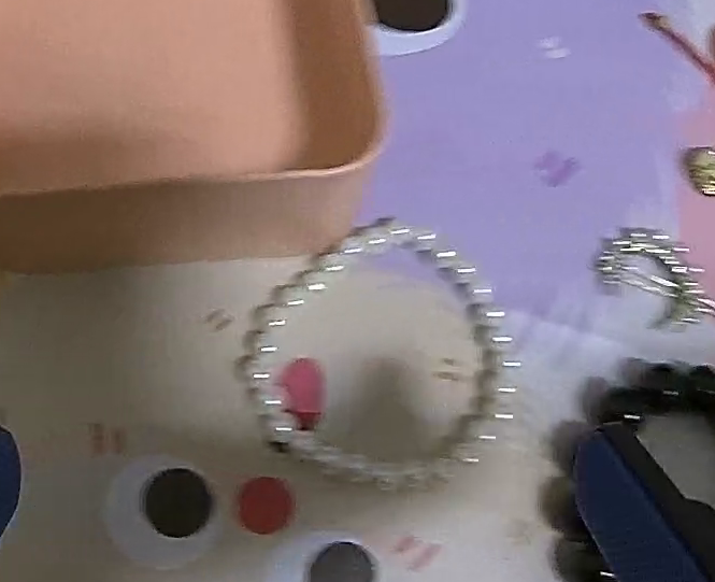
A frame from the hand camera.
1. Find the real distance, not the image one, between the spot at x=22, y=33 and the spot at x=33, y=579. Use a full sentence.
Measured point to point, the spot at x=22, y=33 and the spot at x=33, y=579 are 17.5cm apart.
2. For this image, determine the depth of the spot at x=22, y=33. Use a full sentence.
From where the picture was taken, the spot at x=22, y=33 is about 19.4cm away.
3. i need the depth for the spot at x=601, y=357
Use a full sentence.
The depth at the spot at x=601, y=357 is 18.9cm.
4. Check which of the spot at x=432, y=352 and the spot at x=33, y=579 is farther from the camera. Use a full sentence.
Comparing the spot at x=33, y=579 and the spot at x=432, y=352, the more distant object is the spot at x=432, y=352.
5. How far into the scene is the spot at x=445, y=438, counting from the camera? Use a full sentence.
Measured from the camera, the spot at x=445, y=438 is 17.5cm away.
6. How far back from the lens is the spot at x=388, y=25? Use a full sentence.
Measured from the camera, the spot at x=388, y=25 is 22.0cm away.
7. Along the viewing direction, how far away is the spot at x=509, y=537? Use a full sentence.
The photo places the spot at x=509, y=537 at a depth of 16.8cm.
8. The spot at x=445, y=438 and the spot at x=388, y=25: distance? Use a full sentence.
The distance separating the spot at x=445, y=438 and the spot at x=388, y=25 is roughly 14.0cm.
